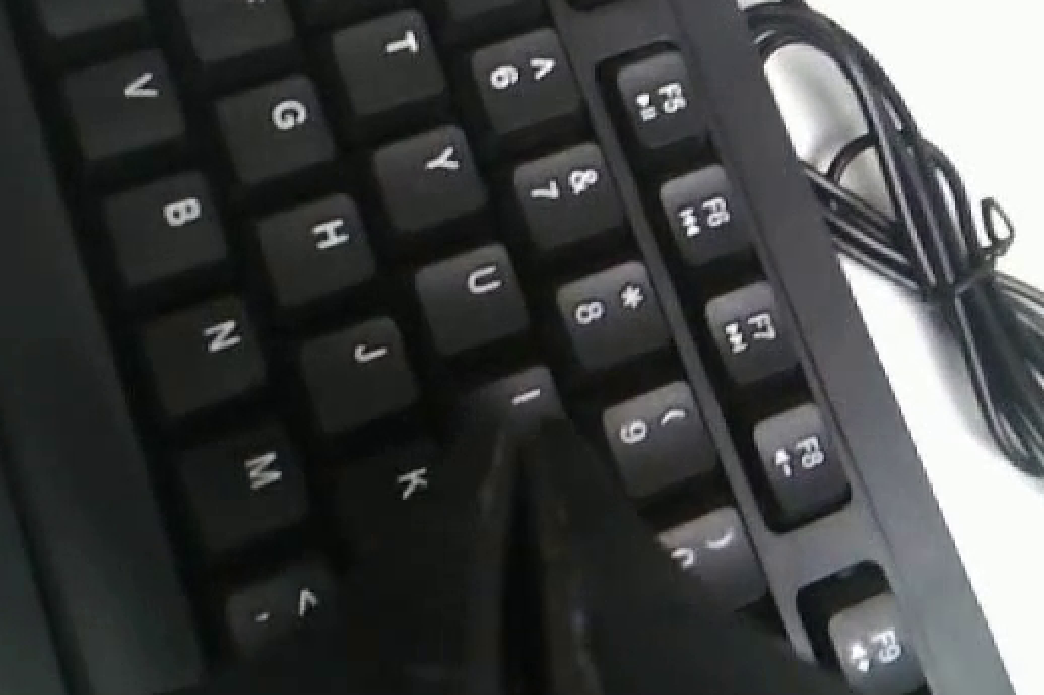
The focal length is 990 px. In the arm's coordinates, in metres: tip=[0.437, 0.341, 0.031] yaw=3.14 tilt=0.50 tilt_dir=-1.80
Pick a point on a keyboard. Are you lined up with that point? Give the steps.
Keyboard: pixel (291, 144)
Spot straight below the gripper: (494, 522)
Gap right in the picture ~ -0.030 m
Gap up in the picture ~ 0.054 m
Picture right, in the arm's axes = (cos(yaw), sin(yaw)) = (cos(3.14), sin(3.14)) = (-1.000, 0.002)
Picture up, in the arm's axes = (-sin(yaw), cos(yaw)) = (-0.002, -1.000)
Move = gap right * picture right + gap up * picture up = -0.030 * (-1.000, 0.002) + 0.054 * (-0.002, -1.000) = (0.030, -0.054) m
New position = tip + move = (0.437, 0.341) + (0.030, -0.054) = (0.467, 0.287) m
Length of the move = sqrt(0.030**2 + (-0.054)**2) = 0.062 m
Lined up (within 0.02 m)? 0.062 >= 0.02, so no
